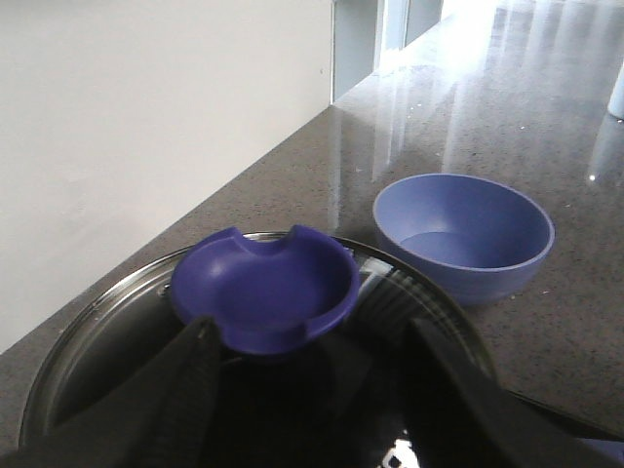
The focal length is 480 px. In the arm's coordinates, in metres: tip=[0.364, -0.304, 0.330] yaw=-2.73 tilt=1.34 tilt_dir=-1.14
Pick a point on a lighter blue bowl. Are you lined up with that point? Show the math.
Lighter blue bowl: at (475, 234)
Going straight down, the gripper lands: below the picture
Error right in the picture: about 0.157 m
Error up in the picture: about 0.310 m
Picture right, in the arm's axes = (cos(yaw), sin(yaw)) = (cos(-2.73), sin(-2.73)) = (-0.916, -0.400)
Picture up, in the arm's axes = (-sin(yaw), cos(yaw)) = (0.400, -0.916)
Move = error right * picture right + error up * picture up = 0.157 * (-0.916, -0.400) + 0.310 * (0.400, -0.916) = (-0.020, -0.347) m
Target = tip + move = (0.364, -0.304) + (-0.020, -0.347) = (0.344, -0.651) m
Distance to move = sqrt((-0.020)^2 + (-0.347)^2) = 0.348 m
Lined up (within 0.02 m)? 0.348 >= 0.02, so no
